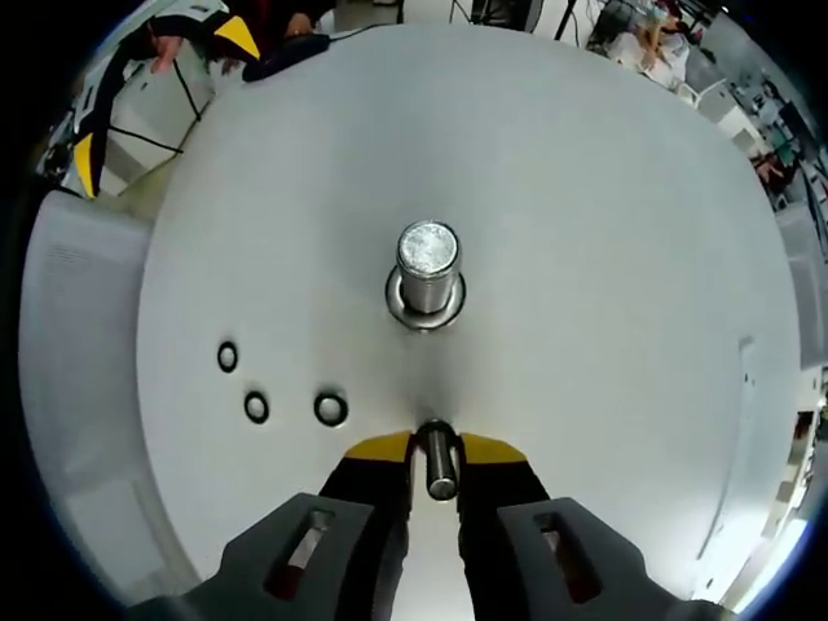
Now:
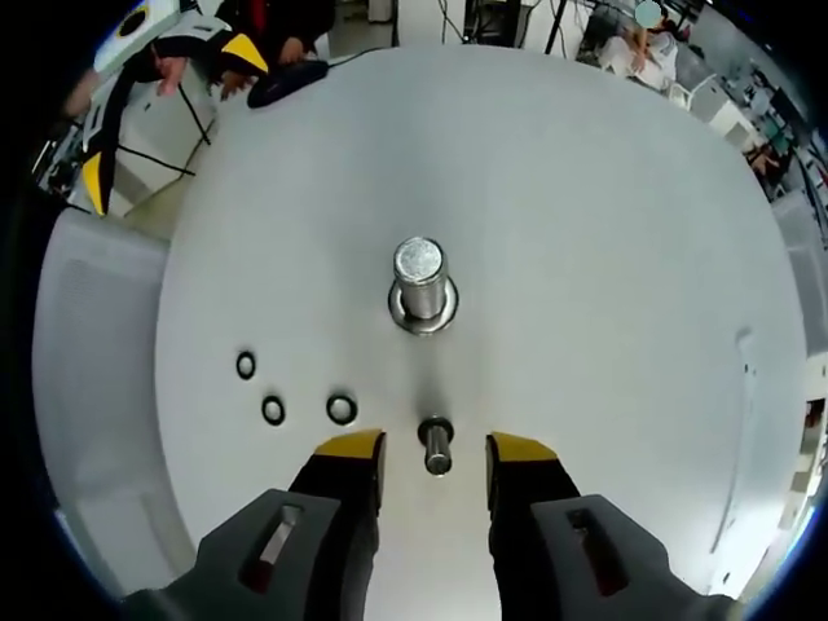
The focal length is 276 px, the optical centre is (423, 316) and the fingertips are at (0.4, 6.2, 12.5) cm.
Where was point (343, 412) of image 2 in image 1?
[332, 413]
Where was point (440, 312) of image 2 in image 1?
[445, 306]
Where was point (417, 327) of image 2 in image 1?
[417, 322]
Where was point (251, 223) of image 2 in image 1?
[239, 201]
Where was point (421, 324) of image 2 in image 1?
[421, 318]
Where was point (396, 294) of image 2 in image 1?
[395, 284]
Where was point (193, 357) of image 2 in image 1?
[175, 346]
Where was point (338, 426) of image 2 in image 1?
[327, 427]
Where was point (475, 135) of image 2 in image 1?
[484, 118]
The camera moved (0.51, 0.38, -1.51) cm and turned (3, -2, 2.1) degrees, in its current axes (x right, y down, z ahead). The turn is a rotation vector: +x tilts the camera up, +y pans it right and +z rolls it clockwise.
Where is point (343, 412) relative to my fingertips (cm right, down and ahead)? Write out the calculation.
Match in image 1: (332, 413)
Lens distortion: small
With the camera's turn undone = (332, 413) rotated by (-3, 2, -2.1) degrees = (345, 432)
Parallax in y = 432 − 412 = 20 px
Pixels from centre = 432 − 316 = 116 px
Depth = (focal length × move down − pixels from centre × move ahead) / parallax = (276 × 0.38 − 116 × (-1.51)) / 20 = (104.88 − (-175.16)) / 20 = 280.04 / 20 = 14.0 cm
Right of the camera ≈ -4.4 cm
Down from the camera ≈ 5.3 cm
Offset = (right, down, depth) − fingertips = (-4.4, 5.3, 14.0) − (0.4, 6.2, 12.5) = (-4.8, -0.9, 1.5) cm
Would the fingertips close on that exact spot? maybe
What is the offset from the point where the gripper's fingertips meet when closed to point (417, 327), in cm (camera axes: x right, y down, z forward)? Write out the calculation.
Match in image 1: (417, 322)
Lens distortion: too large to triangulate
Estimated depth ≈ 13.8 cm
Right of the camera = (x − centre x) × depth / focal length = (417 − 423) × 13.8 / 276 = -0.3 cm
Down from the camera = (y − centre y) × depth / focal length = (327 − 316) × 13.8 / 276 = 0.6 cm
Offset = (right, down, depth) − fingertips = (-0.3, 0.6, 13.8) − (0.4, 6.2, 12.5) = (-0.7, -5.6, 1.3) cm
Would the fingertips close on that exact spot? no
